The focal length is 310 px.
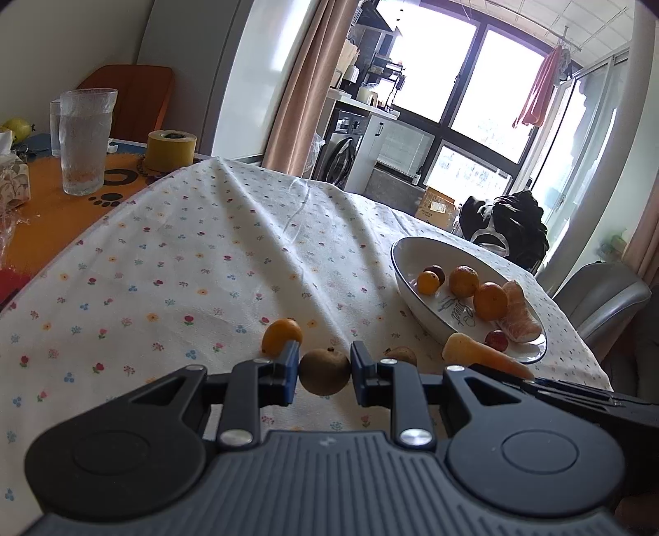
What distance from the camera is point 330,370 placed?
0.126m

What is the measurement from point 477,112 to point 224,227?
2.813m

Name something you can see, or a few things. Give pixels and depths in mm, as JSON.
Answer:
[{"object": "tablecloth", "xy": [206, 248], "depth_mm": 271}, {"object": "brown round fruit", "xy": [324, 372], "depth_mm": 125}]

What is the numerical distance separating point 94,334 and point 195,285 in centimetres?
9.2

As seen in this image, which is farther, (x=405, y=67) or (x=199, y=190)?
(x=405, y=67)

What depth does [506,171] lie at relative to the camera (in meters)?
2.326

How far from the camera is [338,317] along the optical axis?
25.9 cm

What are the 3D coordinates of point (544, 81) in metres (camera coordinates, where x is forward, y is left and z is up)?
(1.397, -1.527, 1.349)

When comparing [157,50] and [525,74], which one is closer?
[157,50]

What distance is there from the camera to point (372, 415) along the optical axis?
0.182 m

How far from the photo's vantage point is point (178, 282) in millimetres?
221

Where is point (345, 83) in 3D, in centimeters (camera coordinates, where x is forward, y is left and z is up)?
(185.9, -13.6, 134.4)

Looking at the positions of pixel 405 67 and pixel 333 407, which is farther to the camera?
pixel 405 67

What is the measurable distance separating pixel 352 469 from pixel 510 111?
2987mm

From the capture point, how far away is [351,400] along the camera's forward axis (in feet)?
0.619

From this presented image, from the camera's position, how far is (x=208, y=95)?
79.0 centimetres

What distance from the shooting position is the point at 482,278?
1.212 ft

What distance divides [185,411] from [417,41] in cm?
322.7
